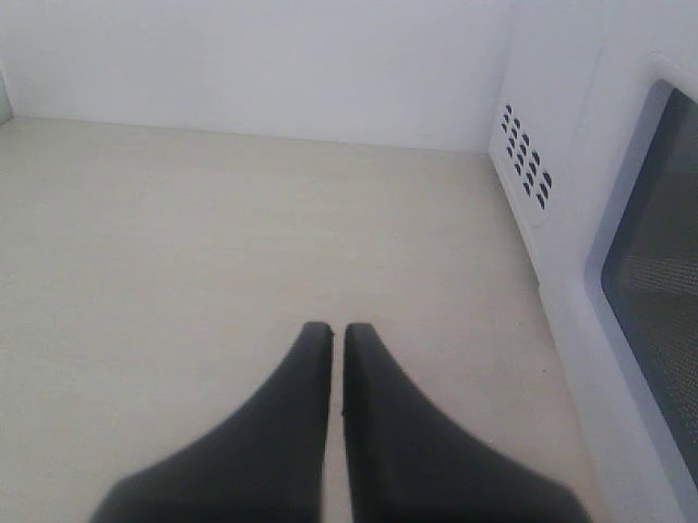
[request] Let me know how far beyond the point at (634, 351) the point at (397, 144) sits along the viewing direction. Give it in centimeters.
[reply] It's 38.6 cm farther away.
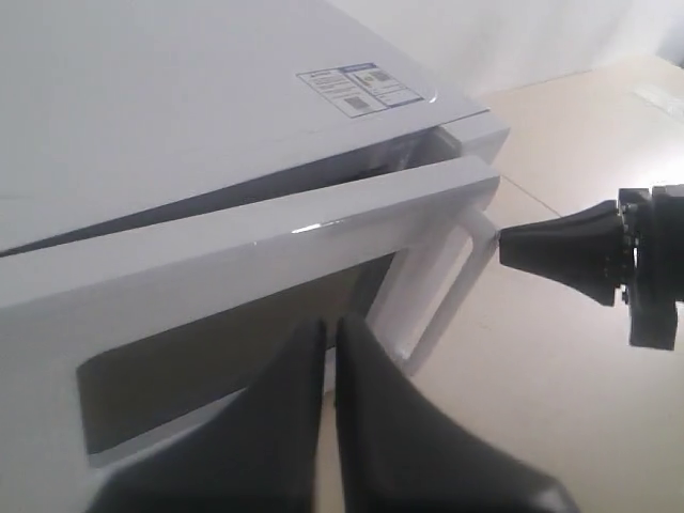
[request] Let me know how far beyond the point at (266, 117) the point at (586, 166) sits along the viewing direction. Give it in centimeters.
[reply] It's 68.2 cm farther away.
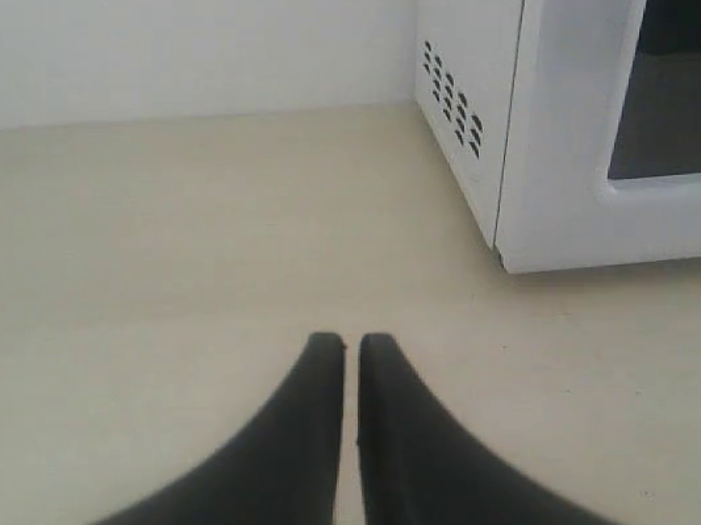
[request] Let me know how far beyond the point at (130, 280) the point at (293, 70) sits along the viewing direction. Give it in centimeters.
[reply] It's 18.8 cm farther away.
